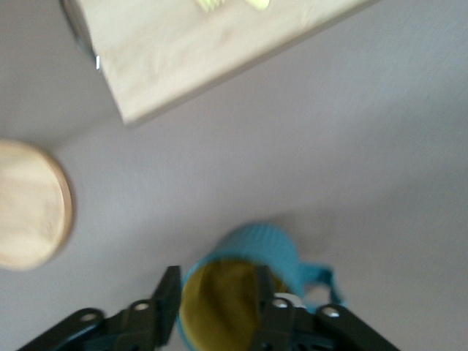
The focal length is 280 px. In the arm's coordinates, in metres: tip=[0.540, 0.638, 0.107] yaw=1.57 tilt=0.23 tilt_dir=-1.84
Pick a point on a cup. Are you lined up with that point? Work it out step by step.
Cup: pixel (218, 319)
Spot straight below the gripper: (228, 262)
Gap right in the image ≈ -0.014 m
Gap up in the image ≈ -0.052 m
Image right, in the arm's axes = (cos(yaw), sin(yaw)) = (cos(1.57), sin(1.57)) = (0.001, 1.000)
Image up, in the arm's axes = (-sin(yaw), cos(yaw)) = (-1.000, 0.001)
Move = gap right × image right + gap up × image up = -0.014 × (0.001, 1.000) + (-0.052) × (-1.000, 0.001) = (0.052, -0.014) m
New position = tip + move = (0.540, 0.638) + (0.052, -0.014) = (0.592, 0.624) m
Length of the move = √(0.052² + (-0.014)²) = 0.054 m
Lined up (within 0.02 m)? 0.054 ≥ 0.02, so no
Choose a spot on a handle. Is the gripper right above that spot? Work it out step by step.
Handle: pixel (314, 274)
Spot straight below the gripper: (228, 262)
Gap right in the image ≈ 0.060 m
Gap up in the image ≈ -0.033 m
Image right, in the arm's axes = (cos(yaw), sin(yaw)) = (cos(1.57), sin(1.57)) = (0.001, 1.000)
Image up, in the arm's axes = (-sin(yaw), cos(yaw)) = (-1.000, 0.001)
Move = gap right × image right + gap up × image up = 0.060 × (0.001, 1.000) + (-0.033) × (-1.000, 0.001) = (0.033, 0.060) m
New position = tip + move = (0.540, 0.638) + (0.033, 0.060) = (0.573, 0.698) m
Length of the move = √(0.033² + 0.060²) = 0.068 m
Lined up (within 0.02 m)? 0.068 ≥ 0.02, so no
